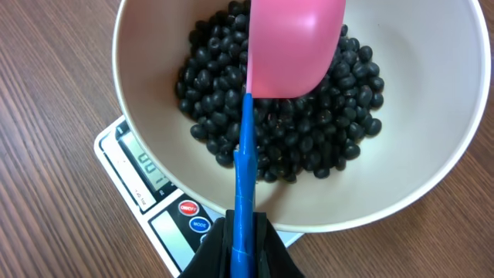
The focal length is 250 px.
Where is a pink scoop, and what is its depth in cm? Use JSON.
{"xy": [296, 25], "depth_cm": 9.0}
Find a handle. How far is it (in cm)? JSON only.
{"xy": [242, 265], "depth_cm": 6.4}
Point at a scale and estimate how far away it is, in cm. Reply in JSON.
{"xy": [175, 220], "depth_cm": 18.0}
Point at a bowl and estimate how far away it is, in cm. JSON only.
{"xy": [424, 35], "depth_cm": 13.5}
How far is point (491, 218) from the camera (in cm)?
19.2
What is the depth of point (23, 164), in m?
0.210
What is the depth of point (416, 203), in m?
0.195
